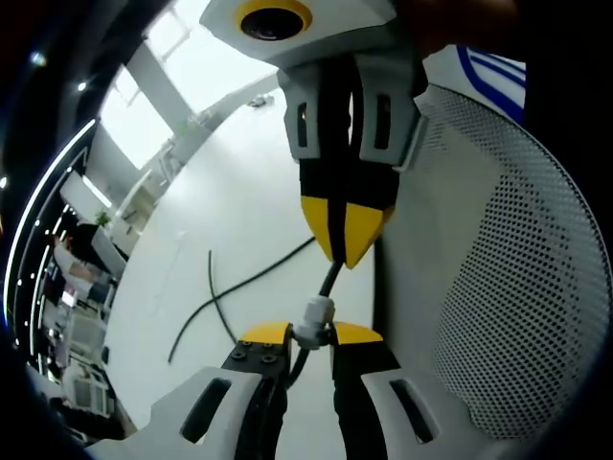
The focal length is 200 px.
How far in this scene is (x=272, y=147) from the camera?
0.661 metres

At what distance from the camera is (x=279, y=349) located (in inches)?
3.18

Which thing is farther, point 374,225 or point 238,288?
point 238,288

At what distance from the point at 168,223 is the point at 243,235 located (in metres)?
0.519

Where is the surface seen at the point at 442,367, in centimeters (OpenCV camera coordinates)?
(15.8, 16.1, 16.1)

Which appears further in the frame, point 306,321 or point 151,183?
point 151,183

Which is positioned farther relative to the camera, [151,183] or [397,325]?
[151,183]

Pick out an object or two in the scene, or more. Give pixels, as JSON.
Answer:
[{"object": "black cable", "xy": [330, 278]}, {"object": "white cable gland", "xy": [315, 317]}]

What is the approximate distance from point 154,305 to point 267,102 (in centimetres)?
139.8

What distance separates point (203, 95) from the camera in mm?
1845

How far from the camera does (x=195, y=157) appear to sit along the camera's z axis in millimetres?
1143

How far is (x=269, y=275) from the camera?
1.135 ft

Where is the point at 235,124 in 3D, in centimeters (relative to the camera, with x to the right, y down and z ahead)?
(-52.9, -76.4, 120.6)

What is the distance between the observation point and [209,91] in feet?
5.949

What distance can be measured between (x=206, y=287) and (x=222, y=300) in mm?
69

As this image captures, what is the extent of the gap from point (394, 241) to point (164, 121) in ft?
10.798

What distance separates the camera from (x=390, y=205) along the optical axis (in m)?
0.092

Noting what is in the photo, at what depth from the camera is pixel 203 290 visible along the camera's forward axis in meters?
0.390
